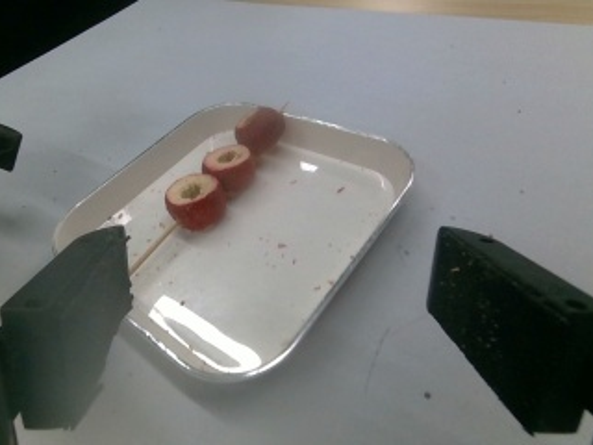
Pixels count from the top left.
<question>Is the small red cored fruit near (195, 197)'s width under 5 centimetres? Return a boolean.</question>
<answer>true</answer>
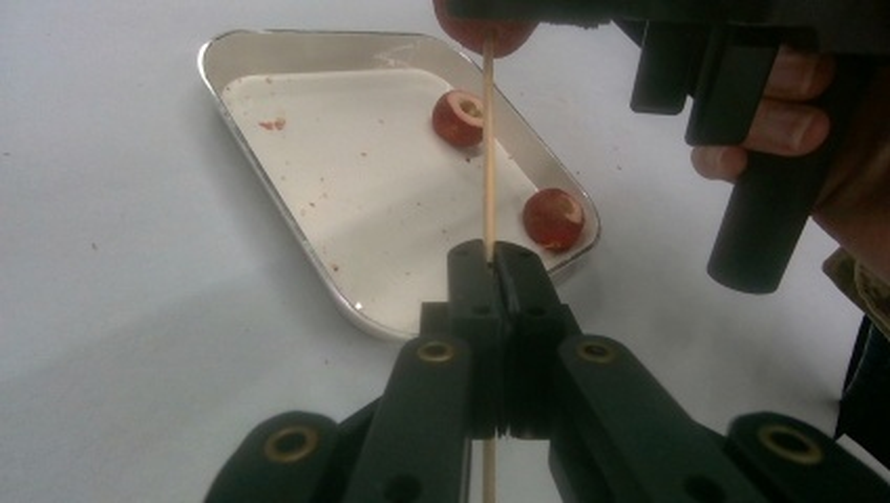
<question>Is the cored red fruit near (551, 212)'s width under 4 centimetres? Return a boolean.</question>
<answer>true</answer>
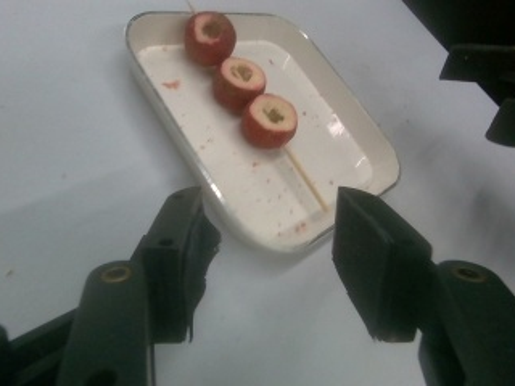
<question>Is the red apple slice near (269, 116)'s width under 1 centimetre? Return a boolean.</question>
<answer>false</answer>
